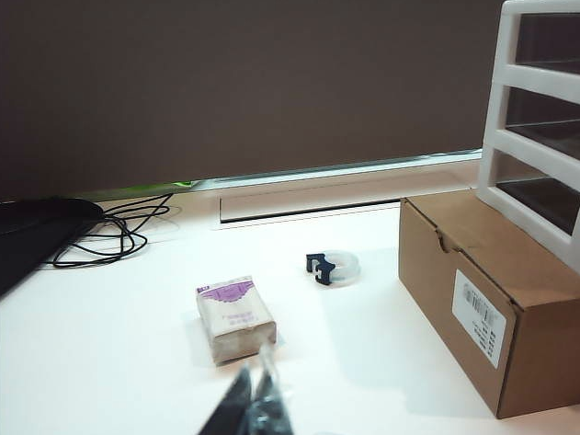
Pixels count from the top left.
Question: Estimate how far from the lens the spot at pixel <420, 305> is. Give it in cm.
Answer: 37.6

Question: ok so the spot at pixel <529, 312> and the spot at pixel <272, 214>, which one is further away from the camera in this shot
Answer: spot at pixel <272, 214>

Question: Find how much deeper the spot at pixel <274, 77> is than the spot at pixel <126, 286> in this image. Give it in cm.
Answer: 16.3

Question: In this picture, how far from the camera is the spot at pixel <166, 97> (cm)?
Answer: 60.3

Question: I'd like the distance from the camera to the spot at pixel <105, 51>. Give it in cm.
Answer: 56.4

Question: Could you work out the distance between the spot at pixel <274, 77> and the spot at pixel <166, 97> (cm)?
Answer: 15.7

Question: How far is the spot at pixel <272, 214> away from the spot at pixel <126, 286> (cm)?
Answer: 21.7

